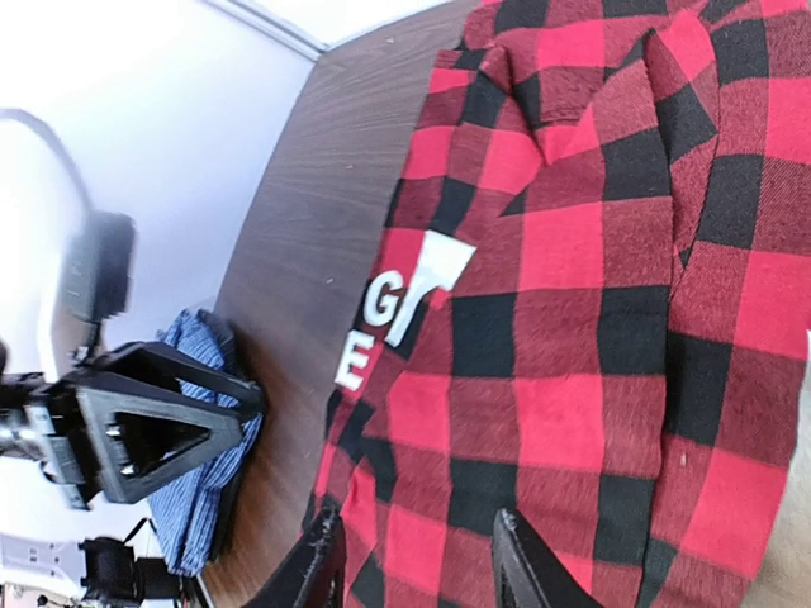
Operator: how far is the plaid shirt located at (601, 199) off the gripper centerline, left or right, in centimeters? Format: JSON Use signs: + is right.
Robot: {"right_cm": 8.0}
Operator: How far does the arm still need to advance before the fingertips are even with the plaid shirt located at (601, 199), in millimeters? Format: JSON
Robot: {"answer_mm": 112}
